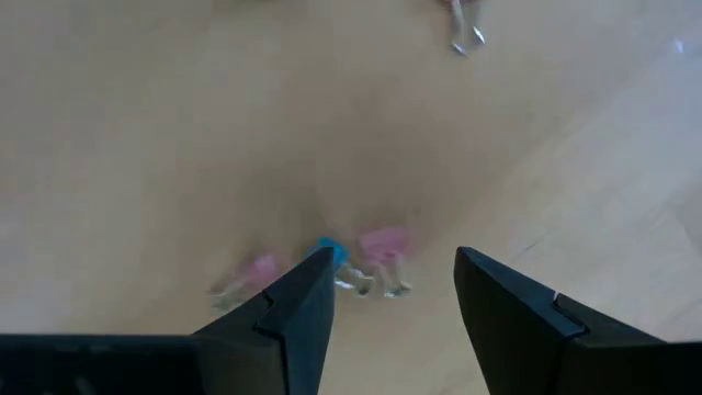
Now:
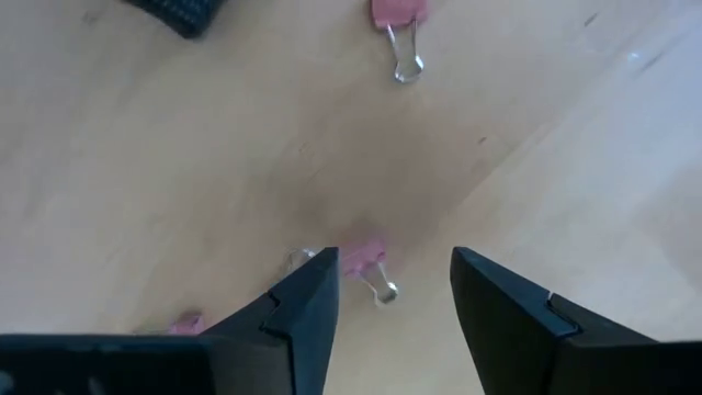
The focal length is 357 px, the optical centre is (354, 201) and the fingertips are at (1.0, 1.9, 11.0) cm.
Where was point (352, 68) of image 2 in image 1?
[415, 40]
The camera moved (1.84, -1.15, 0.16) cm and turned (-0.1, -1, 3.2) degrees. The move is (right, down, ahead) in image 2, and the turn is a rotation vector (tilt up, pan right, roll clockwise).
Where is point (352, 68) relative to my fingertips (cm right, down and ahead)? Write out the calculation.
Match in image 1: (415, 40)
Lens distortion: small
Without the rotation = (415, 40) rotated by (0.1, 1, -3.2) degrees = (412, 35)
Disparity in x = 412 − 352 = 60 px
Pixels from centre = 412 − 354 = 58 px
Depth = (focal length × move right − pixels from centre × move ahead) / disparity = (357 × 1.84 − 58 × 0.16) / 60 = (656.88 − 9.28) / 60 = 647.6 / 60 = 10.8 cm
Right of the camera = (x − centre x) × depth / focal length = (352 − 354) × 10.8 / 357 = -0.1 cm
Down from the camera = (y − centre y) × depth / focal length = (68 − 201) × 10.8 / 357 = -4.0 cm
From the fingertips = (right, down, depth) − fingertips = (-0.1, -4.0, 10.8) − (1.0, 1.9, 11.0) = (-1.1, -5.9, -0.2) cm
Between the fingers? no
